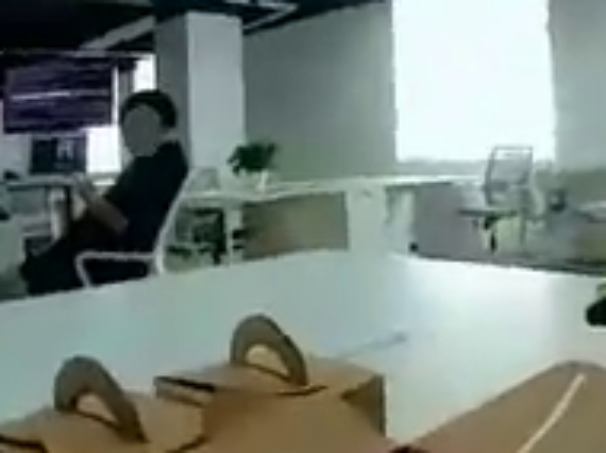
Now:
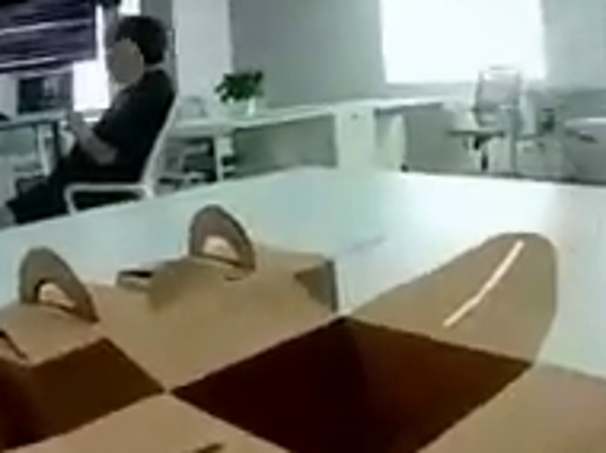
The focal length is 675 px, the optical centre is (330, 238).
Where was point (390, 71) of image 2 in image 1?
[401, 148]
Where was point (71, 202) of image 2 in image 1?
[83, 271]
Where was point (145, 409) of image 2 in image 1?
out of view
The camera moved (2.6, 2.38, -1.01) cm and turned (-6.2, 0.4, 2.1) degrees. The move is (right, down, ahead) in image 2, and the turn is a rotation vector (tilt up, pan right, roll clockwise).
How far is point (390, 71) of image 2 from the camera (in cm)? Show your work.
Same point in image 1: (401, 148)
Lens distortion: small
With the camera's turn undone = (401, 148) rotated by (6.2, -0.4, -2.1) degrees = (393, 70)
Shift in x = 393 - 390 = 3 px, too small to triangulate
Estimated depth ≈ 530.2 cm
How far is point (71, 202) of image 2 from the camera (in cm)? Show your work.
Same point in image 1: (83, 271)
Lens distortion: too large to triangulate
Estimated depth ≈ 237.6 cm
